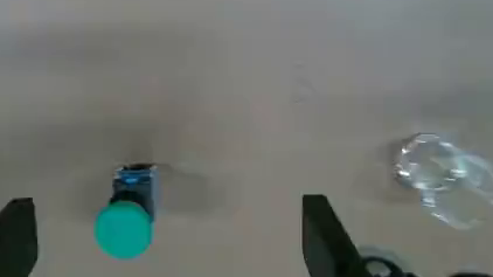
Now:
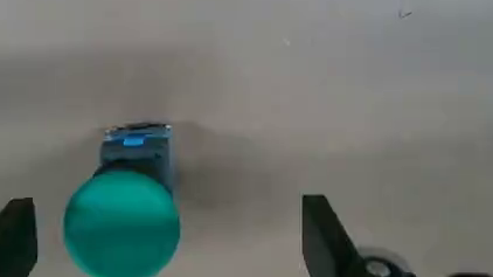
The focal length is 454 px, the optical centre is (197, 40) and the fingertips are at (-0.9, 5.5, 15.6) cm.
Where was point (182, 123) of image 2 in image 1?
[164, 164]
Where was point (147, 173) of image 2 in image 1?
[140, 203]
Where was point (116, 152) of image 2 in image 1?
[122, 186]
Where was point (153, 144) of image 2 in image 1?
[143, 182]
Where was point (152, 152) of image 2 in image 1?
[143, 187]
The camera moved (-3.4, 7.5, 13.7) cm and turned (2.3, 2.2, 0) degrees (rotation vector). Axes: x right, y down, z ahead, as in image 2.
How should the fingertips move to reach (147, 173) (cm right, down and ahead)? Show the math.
In image 1: (140, 203)
Lens distortion: small
Corrected for the turn = (140, 203) rotated by (-2.3, -2.2, 0) degrees = (121, 225)
Shift in y = 225 - 173 = 52 px
Pixels from centre = 225 - 40 = 185 px
Depth = (focal length * move down - pixels from centre * move ahead) / shift = (454 * 7.5 - 185 * 13.7) / 52 = (3405 - 2534.5) / 52 = 870.5 / 52 = 16.7 cm
Right of the camera = (x - centre x) * depth / focal length = (147 - 197) * 16.7 / 454 = -1.8 cm
Down from the camera = (y - centre y) * depth / focal length = (173 - 40) * 16.7 / 454 = 4.9 cm
From the fingertips = (right, down, depth) - fingertips = (-1.8, 4.9, 16.7) - (-0.9, 5.5, 15.6) = (-0.9, -0.6, 1.1) cm
Would the fingertips close on that exact spot? maybe
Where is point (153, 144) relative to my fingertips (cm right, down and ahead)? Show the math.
In image 1: (143, 182)
Lens distortion: small
Corrected for the turn = (143, 182) rotated by (-2.3, -2.2, 0) degrees = (124, 203)
Shift in y = 203 - 144 = 59 px
Pixels from centre = 203 - 40 = 163 px
Depth = (focal length * move down - pixels from centre * move ahead) / shift = (454 * 7.5 - 163 * 13.7) / 59 = (3405 - 2233.1) / 59 = 1171.9 / 59 = 19.9 cm
Right of the camera = (x - centre x) * depth / focal length = (153 - 197) * 19.9 / 454 = -1.9 cm
Down from the camera = (y - centre y) * depth / focal length = (144 - 40) * 19.9 / 454 = 4.6 cm
From the fingertips = (right, down, depth) - fingertips = (-1.9, 4.6, 19.9) - (-0.9, 5.5, 15.6) = (-1.0, -0.9, 4.3) cm
Would the fingertips close on that exact spot? no
